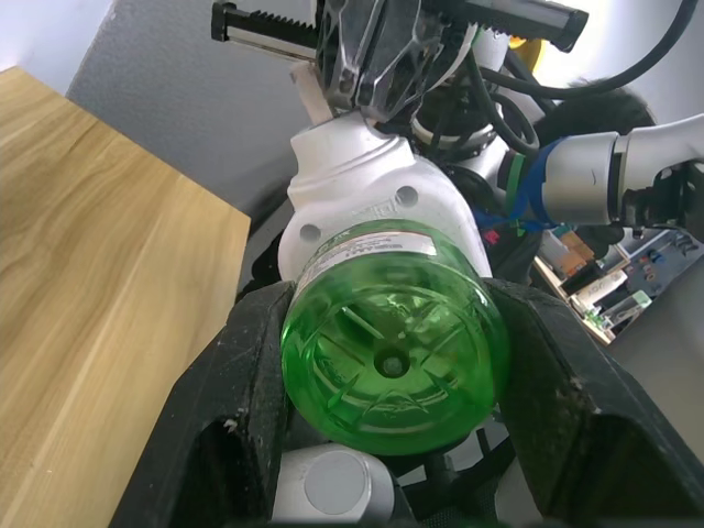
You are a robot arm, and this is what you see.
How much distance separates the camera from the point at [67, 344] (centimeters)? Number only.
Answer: 31.0
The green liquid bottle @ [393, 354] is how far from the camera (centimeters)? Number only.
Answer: 8.1
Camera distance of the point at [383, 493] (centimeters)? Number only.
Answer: 35.2
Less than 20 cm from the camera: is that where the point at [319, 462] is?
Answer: No
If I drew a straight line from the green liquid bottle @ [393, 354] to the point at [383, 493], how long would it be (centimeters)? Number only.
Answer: 32.1
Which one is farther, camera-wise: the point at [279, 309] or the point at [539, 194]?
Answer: point at [539, 194]
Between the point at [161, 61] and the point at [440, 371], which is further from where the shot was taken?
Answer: point at [161, 61]
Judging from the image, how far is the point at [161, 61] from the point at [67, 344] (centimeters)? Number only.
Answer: 55.6
